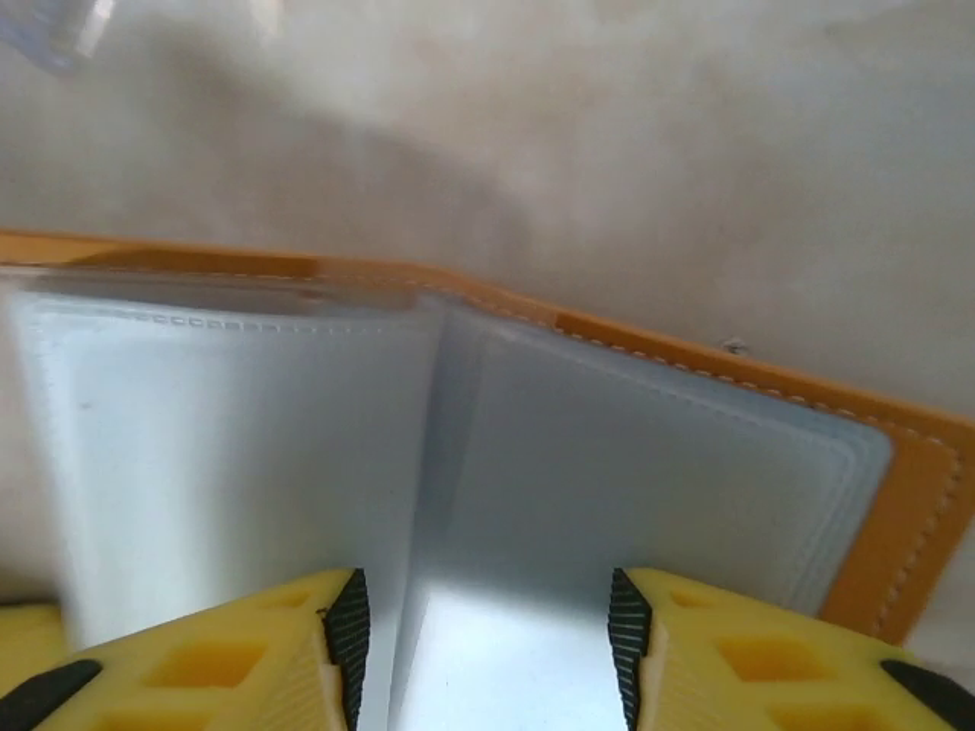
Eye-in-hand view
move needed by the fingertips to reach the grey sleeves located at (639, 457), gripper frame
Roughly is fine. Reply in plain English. 22 mm right, 23 mm up and 5 mm forward in the gripper frame.
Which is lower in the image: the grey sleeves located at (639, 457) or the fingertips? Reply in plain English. In the image, the fingertips appear lower than the grey sleeves located at (639, 457).
